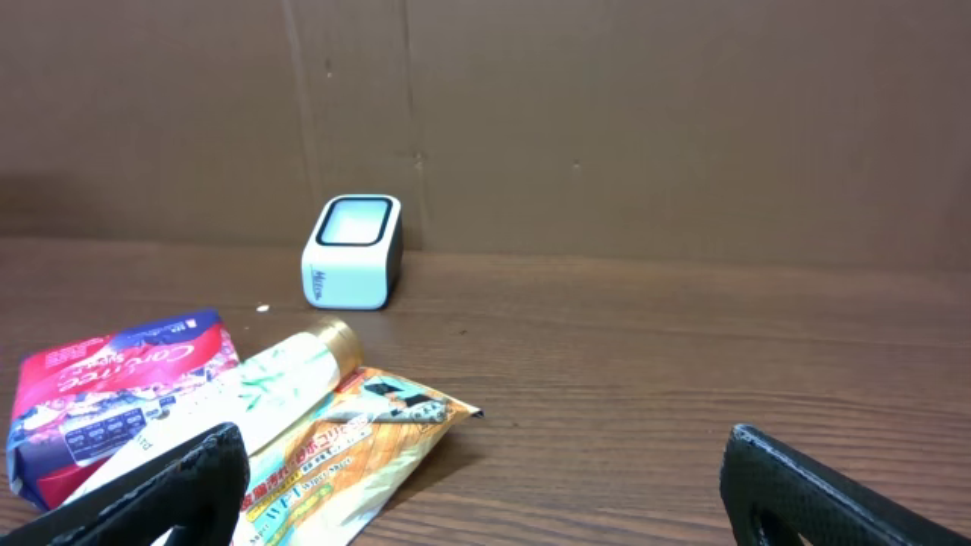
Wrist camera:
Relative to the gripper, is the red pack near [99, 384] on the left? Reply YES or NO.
YES

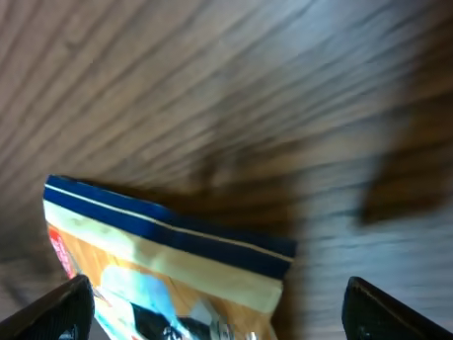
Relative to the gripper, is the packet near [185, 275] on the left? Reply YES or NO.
YES

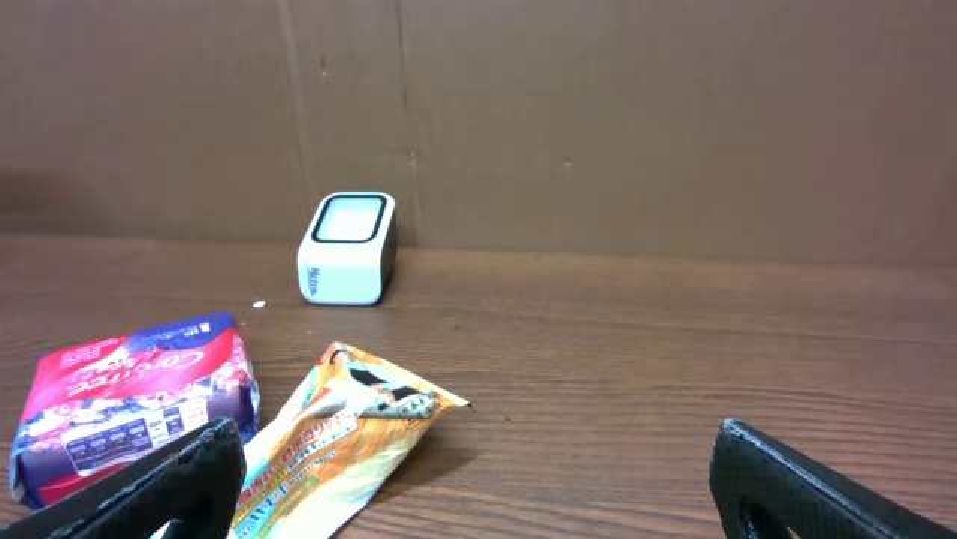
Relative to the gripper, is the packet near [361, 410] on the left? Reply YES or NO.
YES

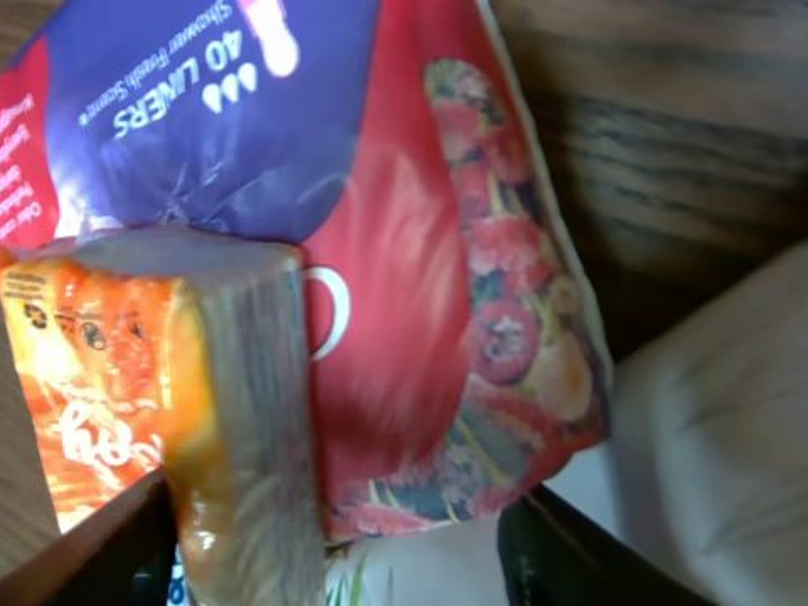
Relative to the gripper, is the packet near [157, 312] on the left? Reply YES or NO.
YES

